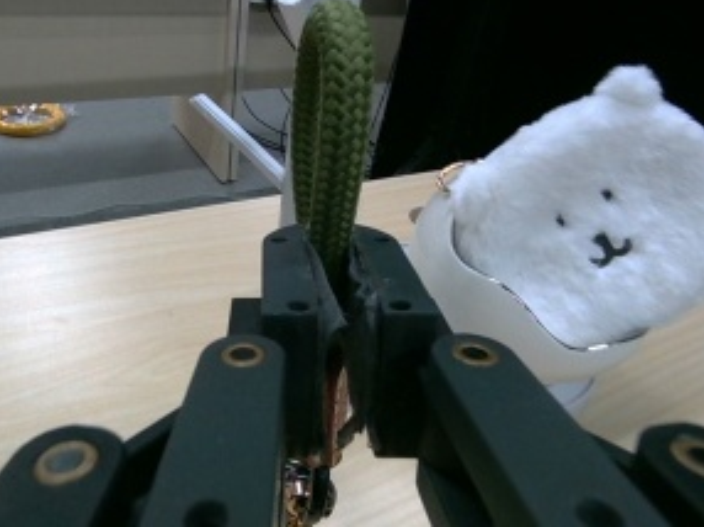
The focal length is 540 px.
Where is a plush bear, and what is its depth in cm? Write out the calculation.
Position in the image: (599, 208)
Endpoints: (539, 122), (665, 322)
Size in pixels = sqrt((665 - 539)**2 + (322 - 122)**2) = 236 px
True size ~ 12.1 cm
Depth = focal length * true size / size in pixels = 540 * 12.1 / 236 = 27.7 cm
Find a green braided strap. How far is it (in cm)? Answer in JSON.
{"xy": [336, 50], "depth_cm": 8.4}
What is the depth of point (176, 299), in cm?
35.8
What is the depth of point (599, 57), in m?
1.07
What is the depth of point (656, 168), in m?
0.27
